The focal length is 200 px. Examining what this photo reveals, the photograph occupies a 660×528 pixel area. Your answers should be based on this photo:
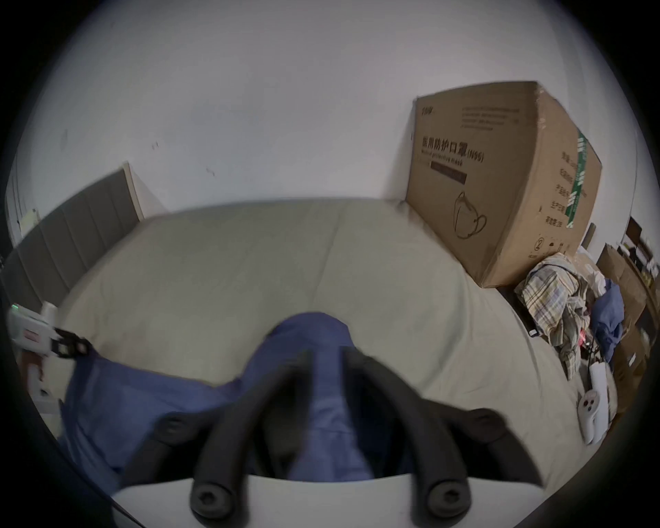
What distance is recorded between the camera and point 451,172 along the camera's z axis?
18.99 inches

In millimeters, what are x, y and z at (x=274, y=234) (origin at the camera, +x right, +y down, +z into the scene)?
(-164, -90, 558)

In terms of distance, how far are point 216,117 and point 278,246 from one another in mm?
701

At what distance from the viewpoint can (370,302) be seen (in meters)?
0.352

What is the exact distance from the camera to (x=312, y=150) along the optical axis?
0.733m

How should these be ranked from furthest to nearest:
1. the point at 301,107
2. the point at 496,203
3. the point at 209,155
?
1. the point at 209,155
2. the point at 301,107
3. the point at 496,203

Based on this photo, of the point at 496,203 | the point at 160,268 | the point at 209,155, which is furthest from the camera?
the point at 209,155

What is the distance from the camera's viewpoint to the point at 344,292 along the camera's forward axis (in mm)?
373

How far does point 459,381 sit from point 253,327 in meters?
0.341

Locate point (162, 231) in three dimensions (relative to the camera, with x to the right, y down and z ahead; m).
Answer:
(-0.716, -0.143, 0.625)

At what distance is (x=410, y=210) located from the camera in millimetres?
750

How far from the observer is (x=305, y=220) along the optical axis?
0.632 meters

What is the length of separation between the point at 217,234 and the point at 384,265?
0.519 meters

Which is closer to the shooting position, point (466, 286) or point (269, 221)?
point (466, 286)

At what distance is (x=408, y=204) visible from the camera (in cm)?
81.2

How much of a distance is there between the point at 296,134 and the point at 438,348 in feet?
2.802

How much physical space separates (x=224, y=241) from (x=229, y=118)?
22.60 inches

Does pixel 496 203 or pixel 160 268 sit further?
pixel 160 268

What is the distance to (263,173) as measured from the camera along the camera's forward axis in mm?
780

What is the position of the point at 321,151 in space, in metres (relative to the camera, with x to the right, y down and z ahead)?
(-0.038, -0.478, 0.737)

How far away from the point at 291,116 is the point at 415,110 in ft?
1.717

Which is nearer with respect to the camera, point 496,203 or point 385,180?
point 496,203

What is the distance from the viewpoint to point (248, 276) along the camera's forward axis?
404 mm
